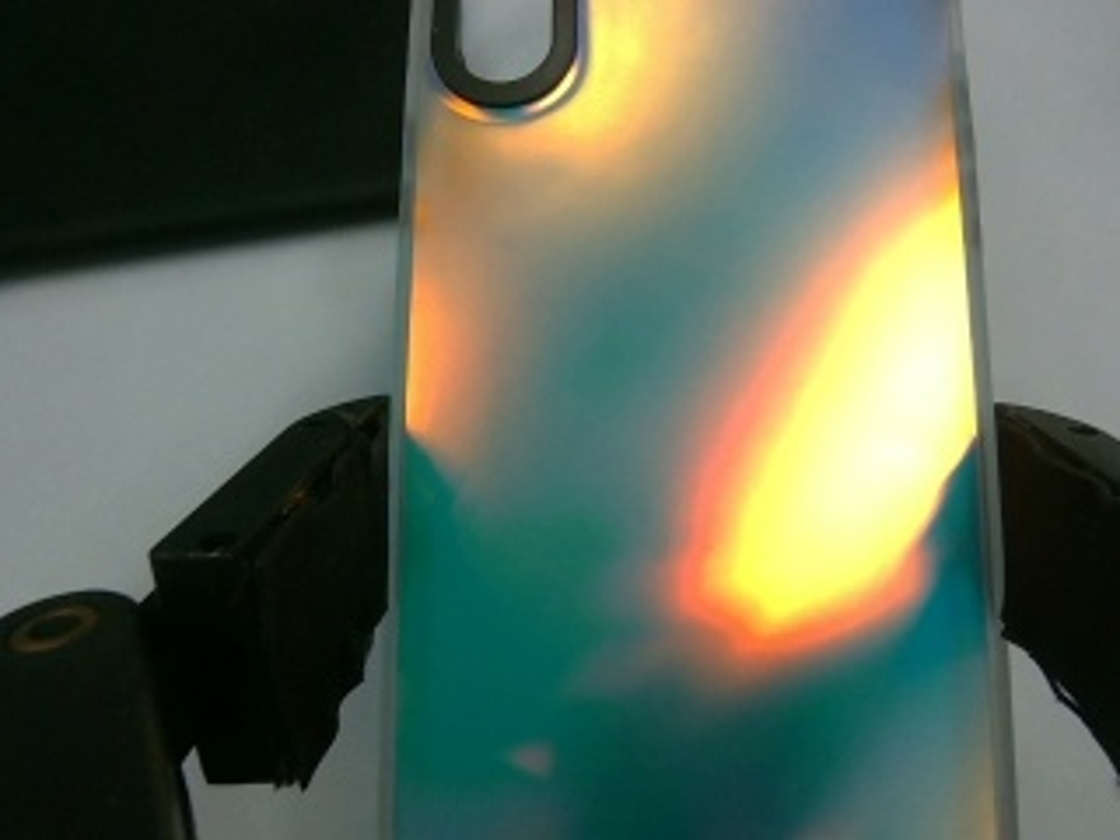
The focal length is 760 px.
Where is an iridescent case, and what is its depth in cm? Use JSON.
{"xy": [701, 628], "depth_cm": 7.9}
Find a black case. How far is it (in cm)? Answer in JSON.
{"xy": [127, 127], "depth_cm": 15.4}
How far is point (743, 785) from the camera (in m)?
0.077
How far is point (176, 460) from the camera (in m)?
0.147
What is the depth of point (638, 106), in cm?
8.7
